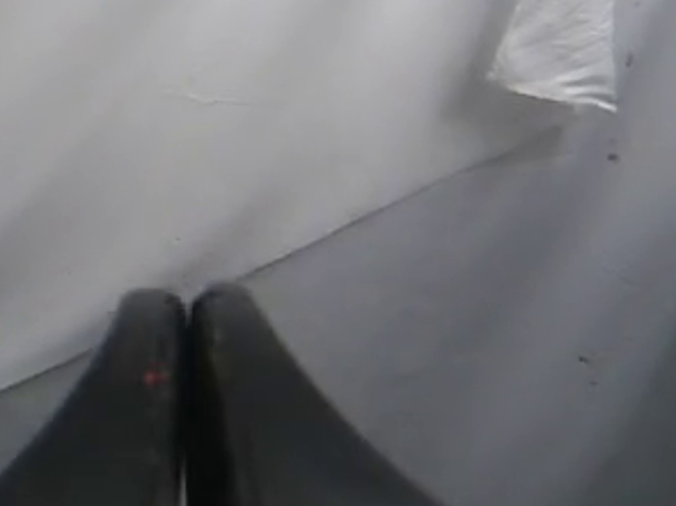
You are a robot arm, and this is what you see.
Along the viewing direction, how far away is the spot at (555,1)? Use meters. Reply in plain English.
Measured from the camera, the spot at (555,1) is 1.155 meters away.
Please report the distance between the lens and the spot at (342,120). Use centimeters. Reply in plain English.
From where the picture was taken, the spot at (342,120) is about 120.2 centimeters away.
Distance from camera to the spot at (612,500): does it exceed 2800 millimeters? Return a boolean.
False
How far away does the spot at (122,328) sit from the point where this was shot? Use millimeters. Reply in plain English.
The distance from the camera to the spot at (122,328) is 104 millimeters.
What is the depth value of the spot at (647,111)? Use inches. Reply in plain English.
The spot at (647,111) lies at roughly 49.6 inches from the camera.
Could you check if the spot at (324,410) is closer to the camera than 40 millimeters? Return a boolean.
False
